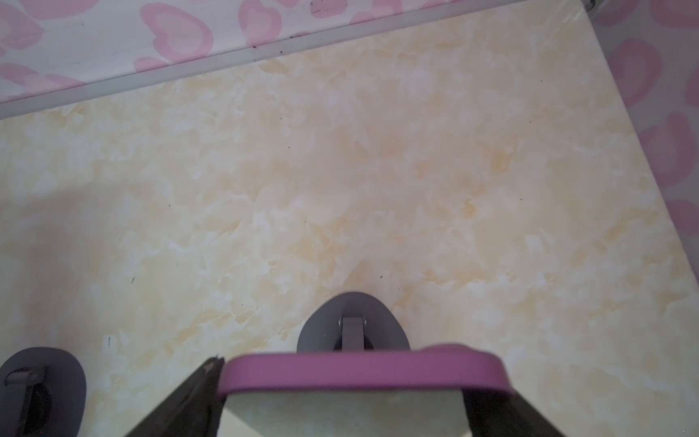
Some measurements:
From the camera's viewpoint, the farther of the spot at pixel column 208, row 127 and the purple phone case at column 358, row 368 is the spot at pixel column 208, row 127.
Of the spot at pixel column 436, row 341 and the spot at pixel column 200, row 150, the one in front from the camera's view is the spot at pixel column 436, row 341.
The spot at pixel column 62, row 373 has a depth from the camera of 210 mm.
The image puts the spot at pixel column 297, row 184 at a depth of 235 mm.
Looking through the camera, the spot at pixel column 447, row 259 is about 221 mm away.
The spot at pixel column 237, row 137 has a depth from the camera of 244 mm.
